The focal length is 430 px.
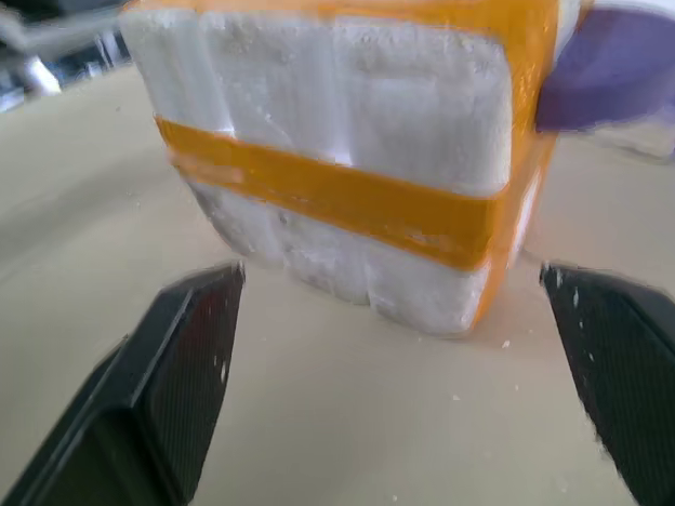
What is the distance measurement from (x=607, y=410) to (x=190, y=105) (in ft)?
0.82

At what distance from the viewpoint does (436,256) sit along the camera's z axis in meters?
0.22

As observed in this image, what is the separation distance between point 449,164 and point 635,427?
4.95 inches

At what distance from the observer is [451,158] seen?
0.17 m

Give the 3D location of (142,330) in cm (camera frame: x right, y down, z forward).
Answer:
(-3.1, 1.2, 6.8)

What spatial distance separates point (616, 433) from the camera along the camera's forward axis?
73 millimetres

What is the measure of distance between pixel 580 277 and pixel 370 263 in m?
0.18

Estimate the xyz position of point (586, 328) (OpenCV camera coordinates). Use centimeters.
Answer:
(4.9, 1.5, 8.4)

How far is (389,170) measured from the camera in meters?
0.20

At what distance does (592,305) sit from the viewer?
0.270 feet

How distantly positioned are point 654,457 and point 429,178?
13.8 cm

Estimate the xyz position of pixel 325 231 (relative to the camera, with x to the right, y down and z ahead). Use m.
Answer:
(-0.008, -0.013, 0.269)

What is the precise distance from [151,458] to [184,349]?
0.64 inches

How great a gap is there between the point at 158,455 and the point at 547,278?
90 millimetres

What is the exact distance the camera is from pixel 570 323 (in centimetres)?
9.0

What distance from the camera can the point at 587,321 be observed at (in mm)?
83

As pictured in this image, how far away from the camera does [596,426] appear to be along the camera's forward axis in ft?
0.26

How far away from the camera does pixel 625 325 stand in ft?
0.24
